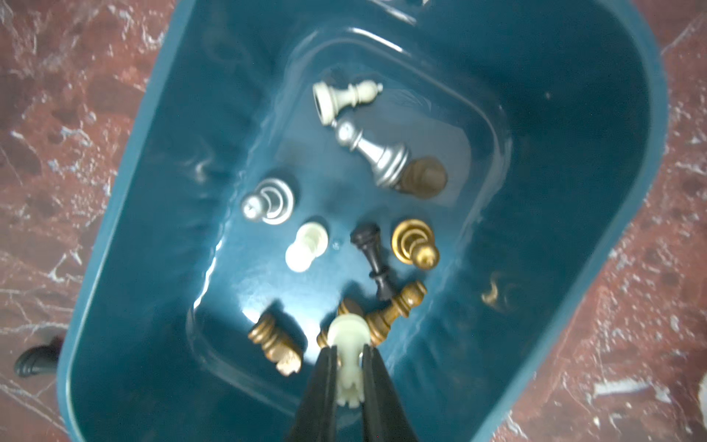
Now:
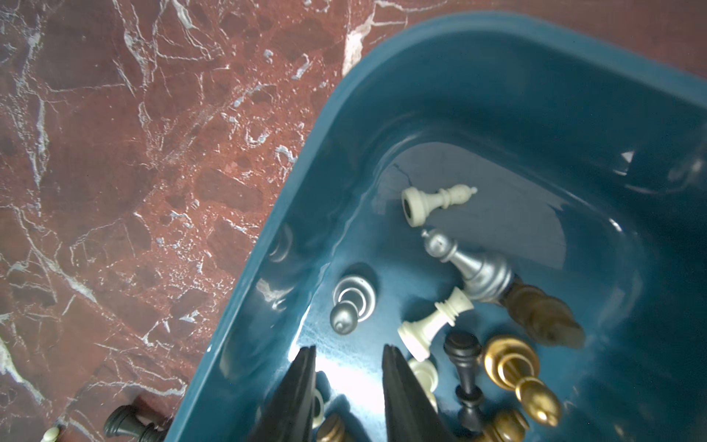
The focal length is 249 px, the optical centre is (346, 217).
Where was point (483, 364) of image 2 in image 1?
[391, 247]
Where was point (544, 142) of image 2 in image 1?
[433, 29]
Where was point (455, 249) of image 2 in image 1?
[361, 135]
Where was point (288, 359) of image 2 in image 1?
[213, 271]
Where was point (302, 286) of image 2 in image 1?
[219, 192]
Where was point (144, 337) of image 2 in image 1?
[50, 273]
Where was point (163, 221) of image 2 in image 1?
[53, 141]
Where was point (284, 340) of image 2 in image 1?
[207, 252]
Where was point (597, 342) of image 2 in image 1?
[478, 216]
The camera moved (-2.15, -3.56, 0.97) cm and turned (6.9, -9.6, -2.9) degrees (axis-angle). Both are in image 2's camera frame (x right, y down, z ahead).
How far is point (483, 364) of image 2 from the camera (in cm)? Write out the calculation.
Same point in image 1: (391, 247)
Lens distortion: small, but non-square pixels can throw off triangulation
Estimated depth ≈ 13.1 cm
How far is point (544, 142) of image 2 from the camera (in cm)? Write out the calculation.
Same point in image 1: (433, 29)
Lens distortion: small, but non-square pixels can throw off triangulation
Estimated depth ≈ 10.7 cm
